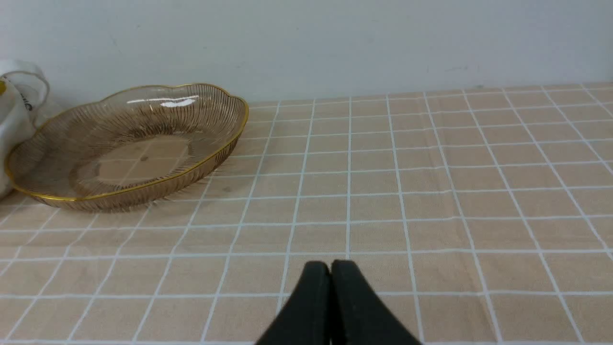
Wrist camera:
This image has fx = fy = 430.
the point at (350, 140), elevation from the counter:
0 mm.
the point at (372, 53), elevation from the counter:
55 mm.
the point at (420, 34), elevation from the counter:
76 mm.
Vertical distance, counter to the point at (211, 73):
40 mm.
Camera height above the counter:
253 mm.
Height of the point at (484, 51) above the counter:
50 mm.
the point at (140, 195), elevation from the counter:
16 mm.
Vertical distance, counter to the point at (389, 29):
84 mm.
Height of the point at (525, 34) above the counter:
68 mm.
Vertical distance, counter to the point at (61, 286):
0 mm.
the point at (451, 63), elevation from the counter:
36 mm.
